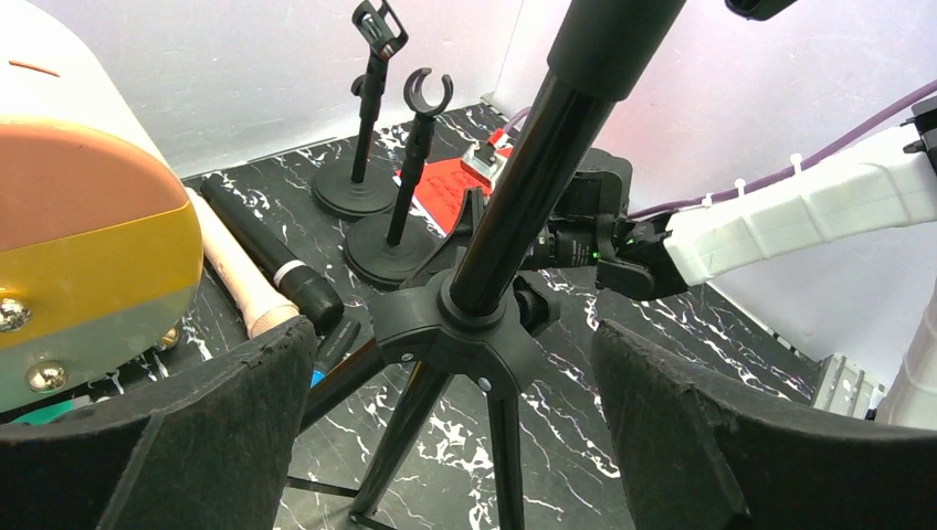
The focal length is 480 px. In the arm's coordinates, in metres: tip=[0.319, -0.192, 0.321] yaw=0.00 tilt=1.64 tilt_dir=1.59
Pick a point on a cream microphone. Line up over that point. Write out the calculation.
Cream microphone: at (238, 276)
Where the gripper would land: below the image
Error right in the image: about -0.137 m
Error up in the image: about 0.223 m
Image right, in the arm's axes = (cos(yaw), sin(yaw)) = (cos(0.00), sin(0.00)) = (1.000, 0.000)
Image up, in the arm's axes = (-sin(yaw), cos(yaw)) = (0.000, 1.000)
Move = error right * image right + error up * image up = -0.137 * (1.000, 0.000) + 0.223 * (0.000, 1.000) = (-0.137, 0.223) m
New position = tip + move = (0.319, -0.192) + (-0.137, 0.223) = (0.182, 0.031) m
Distance to move = sqrt((-0.137)^2 + 0.223^2) = 0.262 m
Lined up before the move (within 0.02 m)? 0.262 >= 0.02, so no
